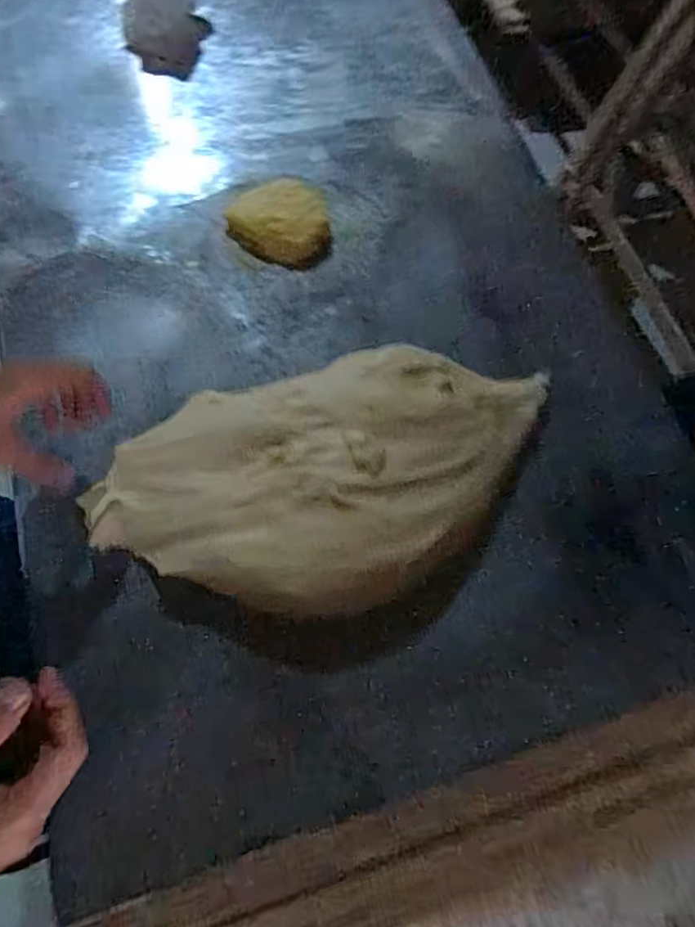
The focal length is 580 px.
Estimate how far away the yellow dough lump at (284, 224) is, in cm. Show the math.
Opposite edges: (225, 225), (331, 225)
True size ≈ 11.5 cm
Size in the image = 331 - 225 = 106 px
Distance from the camera = focal length * true size / size in the image = 580 * 11.5 / 106 = 62.9 cm
